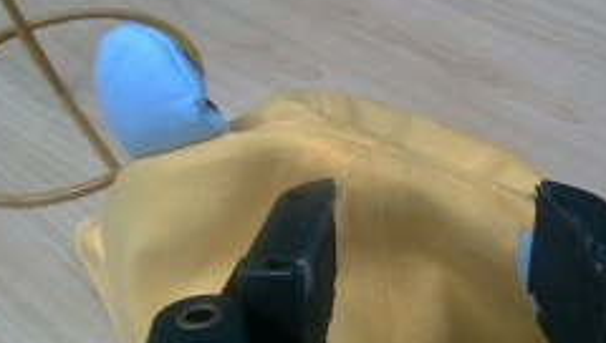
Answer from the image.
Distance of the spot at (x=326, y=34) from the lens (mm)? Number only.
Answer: 367
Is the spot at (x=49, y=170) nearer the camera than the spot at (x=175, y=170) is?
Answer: No.
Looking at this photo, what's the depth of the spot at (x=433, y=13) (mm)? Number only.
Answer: 372
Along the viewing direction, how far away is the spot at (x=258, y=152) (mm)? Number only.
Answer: 133
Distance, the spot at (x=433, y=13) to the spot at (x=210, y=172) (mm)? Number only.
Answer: 277
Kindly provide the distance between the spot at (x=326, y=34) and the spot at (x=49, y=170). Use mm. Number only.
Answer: 183
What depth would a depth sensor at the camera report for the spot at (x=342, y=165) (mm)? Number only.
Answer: 130
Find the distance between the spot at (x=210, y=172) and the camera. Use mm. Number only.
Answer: 142
